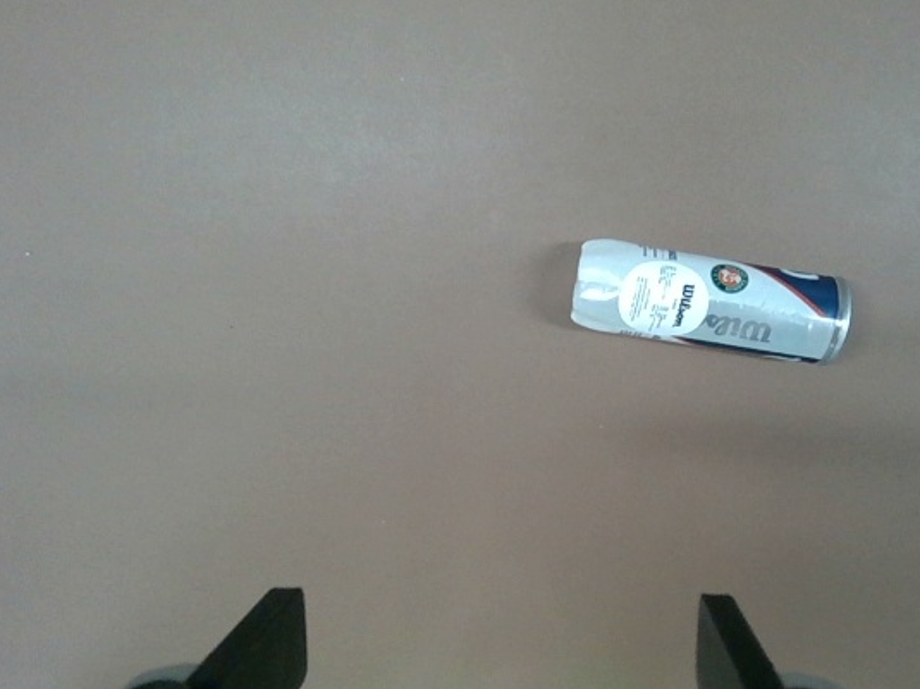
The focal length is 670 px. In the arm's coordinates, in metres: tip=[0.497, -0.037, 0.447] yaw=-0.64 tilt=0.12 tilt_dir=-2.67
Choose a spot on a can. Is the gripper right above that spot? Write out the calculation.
Can: at (637, 291)
Where the gripper would land: (560, 352)
Gap right in the image ~ 0.063 m
Gap up in the image ~ 0.059 m
Image right, in the arm's axes = (cos(yaw), sin(yaw)) = (cos(-0.64), sin(-0.64)) = (0.802, -0.597)
Image up, in the arm's axes = (-sin(yaw), cos(yaw)) = (0.597, 0.802)
Move = gap right * image right + gap up * image up = 0.063 * (0.802, -0.597) + 0.059 * (0.597, 0.802) = (0.086, 0.010) m
New position = tip + move = (0.497, -0.037) + (0.086, 0.010) = (0.583, -0.027) m
Distance to move = sqrt(0.086**2 + 0.010**2) = 0.087 m
Lined up (within 0.02 m)? 0.087 >= 0.02, so no
